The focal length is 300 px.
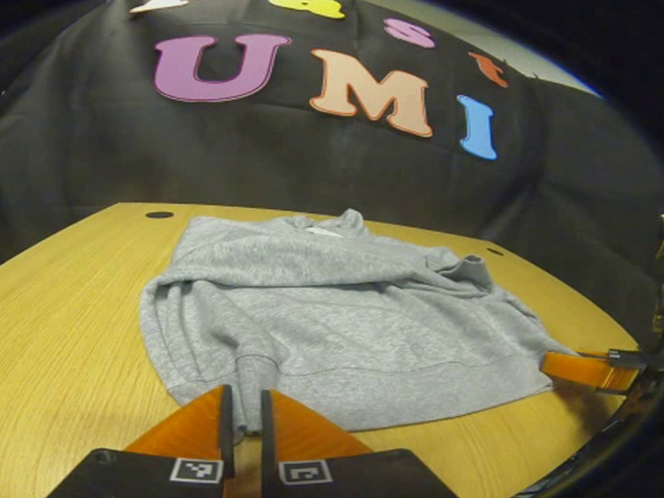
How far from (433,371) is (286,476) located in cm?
15.1

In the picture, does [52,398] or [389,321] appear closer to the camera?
[52,398]

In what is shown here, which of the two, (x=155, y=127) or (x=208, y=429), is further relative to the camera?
(x=155, y=127)

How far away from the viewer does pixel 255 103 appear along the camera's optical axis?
552 millimetres

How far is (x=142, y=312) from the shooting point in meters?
0.168

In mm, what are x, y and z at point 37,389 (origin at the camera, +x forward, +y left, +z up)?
(80, 149, -81)

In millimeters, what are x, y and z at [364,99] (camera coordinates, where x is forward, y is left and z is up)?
(617, -100, 395)

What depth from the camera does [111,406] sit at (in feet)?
0.314

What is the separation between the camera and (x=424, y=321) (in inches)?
9.49

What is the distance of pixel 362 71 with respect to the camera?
0.583 metres

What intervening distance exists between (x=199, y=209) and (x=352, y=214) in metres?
0.311

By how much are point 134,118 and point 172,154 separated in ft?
0.430

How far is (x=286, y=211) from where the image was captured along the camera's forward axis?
2.269ft

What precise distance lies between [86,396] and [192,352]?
2.78 inches

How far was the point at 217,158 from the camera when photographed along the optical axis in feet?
1.926

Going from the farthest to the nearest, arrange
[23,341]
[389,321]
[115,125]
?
[115,125] → [389,321] → [23,341]

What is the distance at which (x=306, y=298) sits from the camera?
24.2cm

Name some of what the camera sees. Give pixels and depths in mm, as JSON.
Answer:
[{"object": "garment", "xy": [327, 318], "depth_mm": 214}, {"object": "worktop", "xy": [29, 356], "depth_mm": 97}]
